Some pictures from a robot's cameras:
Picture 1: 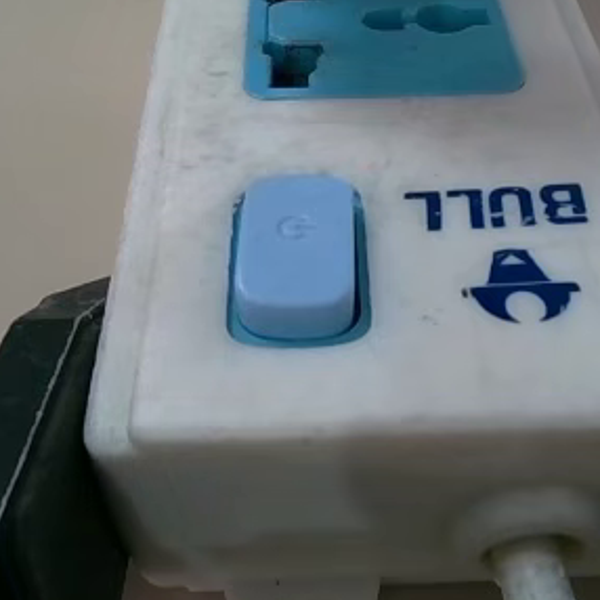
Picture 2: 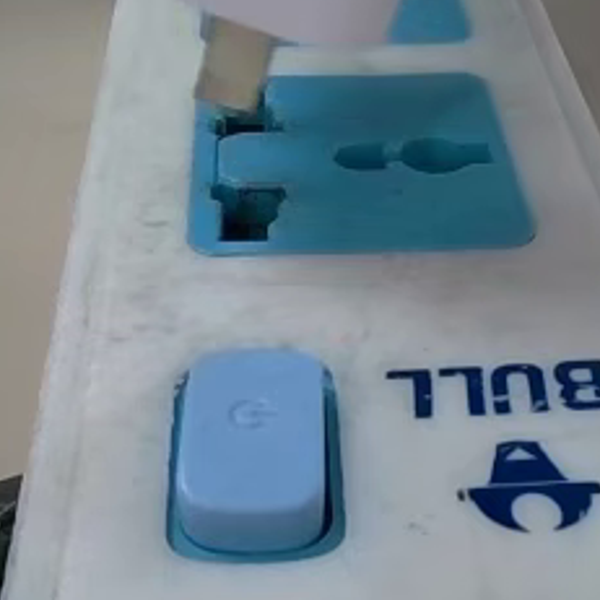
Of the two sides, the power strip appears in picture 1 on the right.
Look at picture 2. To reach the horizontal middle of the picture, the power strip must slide left.
